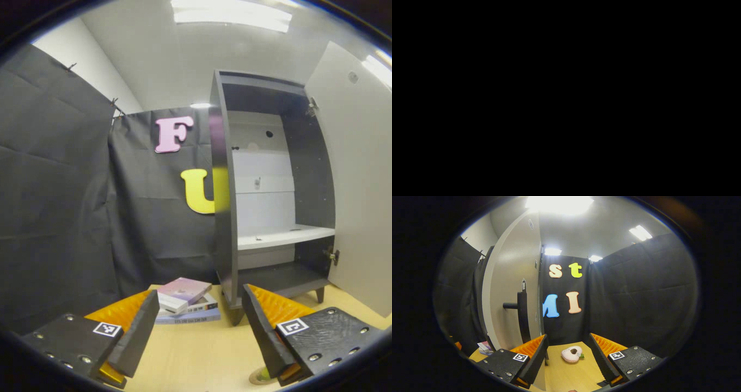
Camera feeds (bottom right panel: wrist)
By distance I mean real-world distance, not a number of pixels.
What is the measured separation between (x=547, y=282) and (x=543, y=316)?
1.504 feet

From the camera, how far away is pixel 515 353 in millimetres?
65

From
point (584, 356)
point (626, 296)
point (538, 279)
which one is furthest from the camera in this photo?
point (626, 296)

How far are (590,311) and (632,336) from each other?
1.995ft

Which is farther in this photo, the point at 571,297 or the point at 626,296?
the point at 571,297

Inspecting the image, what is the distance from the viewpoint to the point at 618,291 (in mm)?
773

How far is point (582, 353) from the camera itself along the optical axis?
2.031 feet

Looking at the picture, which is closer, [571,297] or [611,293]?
[611,293]

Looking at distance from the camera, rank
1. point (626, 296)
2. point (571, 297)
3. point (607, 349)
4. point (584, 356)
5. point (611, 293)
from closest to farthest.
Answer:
point (607, 349), point (584, 356), point (626, 296), point (611, 293), point (571, 297)

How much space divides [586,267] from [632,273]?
27.70 inches

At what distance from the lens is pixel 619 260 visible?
772 mm

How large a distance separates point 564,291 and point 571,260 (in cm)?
56.0

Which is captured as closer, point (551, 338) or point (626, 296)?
point (626, 296)

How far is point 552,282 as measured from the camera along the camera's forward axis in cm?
102.4

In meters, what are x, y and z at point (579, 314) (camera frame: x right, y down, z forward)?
(0.145, 0.239, 0.994)

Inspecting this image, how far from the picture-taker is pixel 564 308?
971 mm

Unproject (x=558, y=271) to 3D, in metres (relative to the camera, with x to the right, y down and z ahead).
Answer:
(-0.113, -0.358, 1.083)

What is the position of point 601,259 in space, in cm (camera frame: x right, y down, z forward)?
(47.8, -56.8, 101.4)

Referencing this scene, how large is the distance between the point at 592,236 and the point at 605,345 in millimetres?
2391

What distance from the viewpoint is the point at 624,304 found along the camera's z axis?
68.6cm

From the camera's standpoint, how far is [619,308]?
0.728 metres

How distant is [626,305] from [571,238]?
7.081ft
